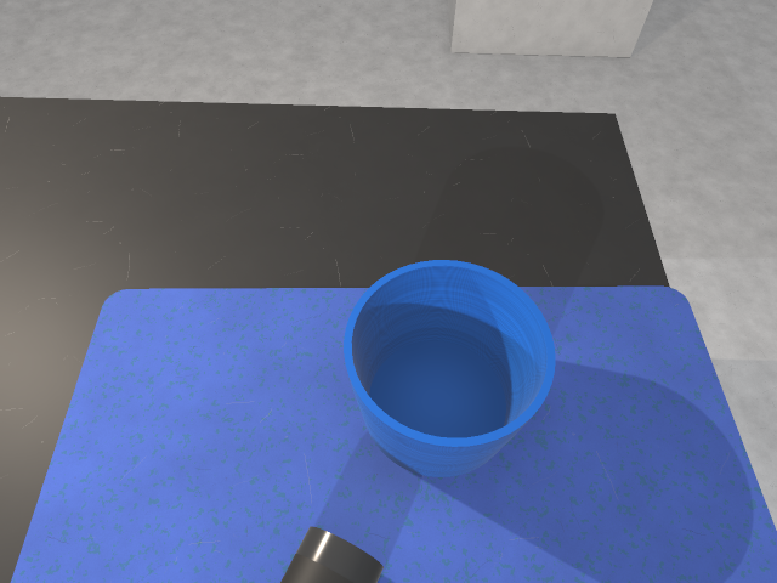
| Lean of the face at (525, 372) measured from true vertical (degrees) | 6 degrees |
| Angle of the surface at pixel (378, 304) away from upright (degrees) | 5 degrees |
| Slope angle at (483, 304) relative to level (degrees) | 84 degrees |
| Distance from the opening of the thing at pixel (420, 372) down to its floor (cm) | 7.8 centimetres |
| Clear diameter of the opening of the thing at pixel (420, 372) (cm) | 10.8 centimetres |
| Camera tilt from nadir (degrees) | 34 degrees |
